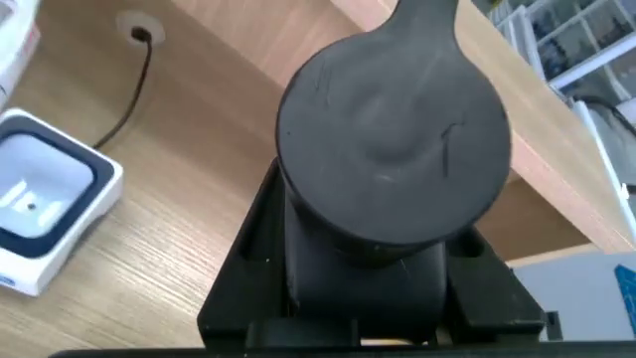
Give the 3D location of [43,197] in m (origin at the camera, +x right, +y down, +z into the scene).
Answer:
(-0.208, 0.015, 0.244)

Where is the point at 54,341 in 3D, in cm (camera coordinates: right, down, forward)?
(-18.3, 11.5, 22.3)

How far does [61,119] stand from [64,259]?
4.65 inches

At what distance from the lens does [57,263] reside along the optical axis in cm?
23.8

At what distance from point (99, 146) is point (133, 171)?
0.112 feet

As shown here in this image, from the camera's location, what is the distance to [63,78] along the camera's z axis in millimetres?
284

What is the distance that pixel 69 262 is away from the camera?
247 mm

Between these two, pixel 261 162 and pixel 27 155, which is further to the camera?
pixel 261 162

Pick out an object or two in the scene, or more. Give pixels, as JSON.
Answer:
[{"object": "dark round-topped container", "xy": [392, 129]}]

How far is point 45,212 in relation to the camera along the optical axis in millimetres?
241

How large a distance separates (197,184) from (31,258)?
13.5 centimetres

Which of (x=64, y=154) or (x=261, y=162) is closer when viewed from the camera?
(x=64, y=154)

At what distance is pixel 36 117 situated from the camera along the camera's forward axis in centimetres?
25.6

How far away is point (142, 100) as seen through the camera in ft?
1.047

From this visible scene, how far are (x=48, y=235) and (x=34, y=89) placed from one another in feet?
0.416

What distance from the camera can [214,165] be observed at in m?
0.335

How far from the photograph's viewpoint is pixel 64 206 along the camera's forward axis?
248 millimetres
